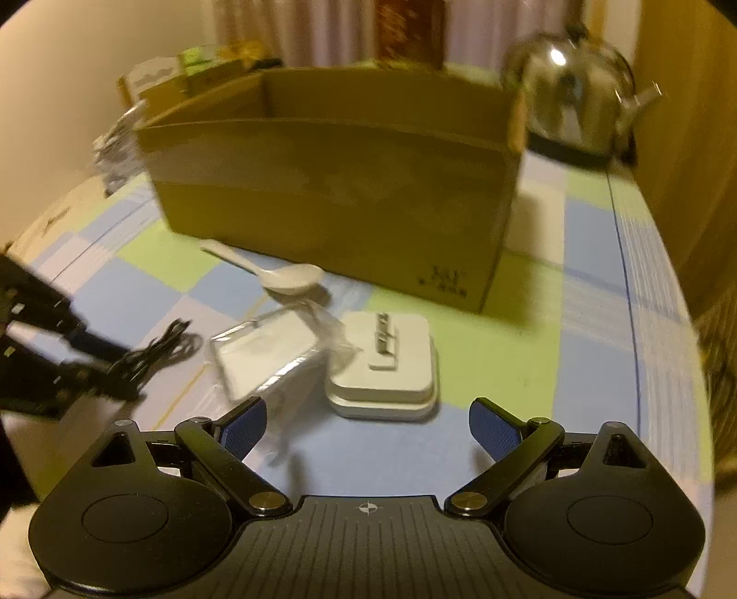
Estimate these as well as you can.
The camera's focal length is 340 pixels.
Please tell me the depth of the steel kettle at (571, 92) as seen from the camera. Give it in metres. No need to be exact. 0.38 metres
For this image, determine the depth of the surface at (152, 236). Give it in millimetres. 331 millimetres
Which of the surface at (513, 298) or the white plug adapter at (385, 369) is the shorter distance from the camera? the white plug adapter at (385, 369)
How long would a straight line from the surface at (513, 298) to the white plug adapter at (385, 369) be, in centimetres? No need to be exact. 14 centimetres
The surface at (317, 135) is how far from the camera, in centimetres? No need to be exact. 19 centimetres
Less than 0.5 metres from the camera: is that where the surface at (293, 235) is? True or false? true
